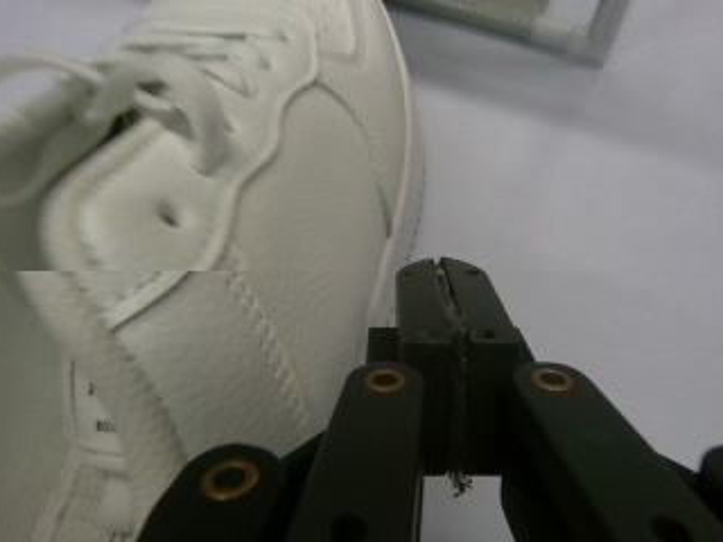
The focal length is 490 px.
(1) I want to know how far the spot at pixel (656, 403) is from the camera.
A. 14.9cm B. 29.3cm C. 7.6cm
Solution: A
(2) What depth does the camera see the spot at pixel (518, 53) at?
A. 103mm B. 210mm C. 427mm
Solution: B
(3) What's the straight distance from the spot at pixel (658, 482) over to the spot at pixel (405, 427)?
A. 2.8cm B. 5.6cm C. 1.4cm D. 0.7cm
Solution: A
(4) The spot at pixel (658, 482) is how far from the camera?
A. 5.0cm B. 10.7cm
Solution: A
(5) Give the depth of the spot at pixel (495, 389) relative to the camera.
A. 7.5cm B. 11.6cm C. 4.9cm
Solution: A
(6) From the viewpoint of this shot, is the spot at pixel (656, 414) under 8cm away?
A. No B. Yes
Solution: A
